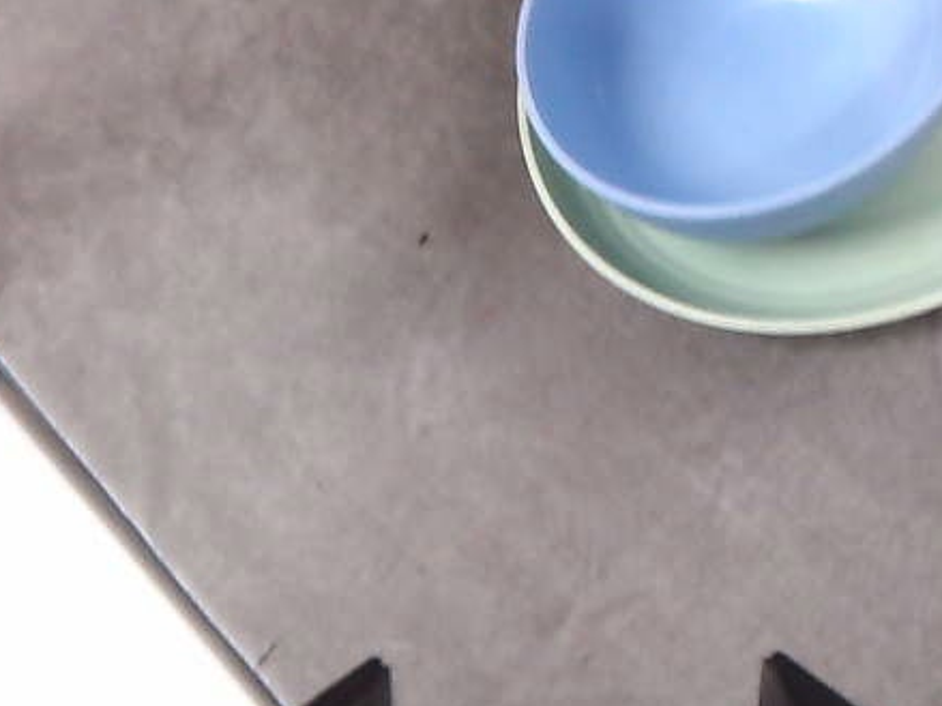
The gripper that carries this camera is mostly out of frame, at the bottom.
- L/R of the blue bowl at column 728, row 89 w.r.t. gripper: right
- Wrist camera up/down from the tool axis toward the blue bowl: up
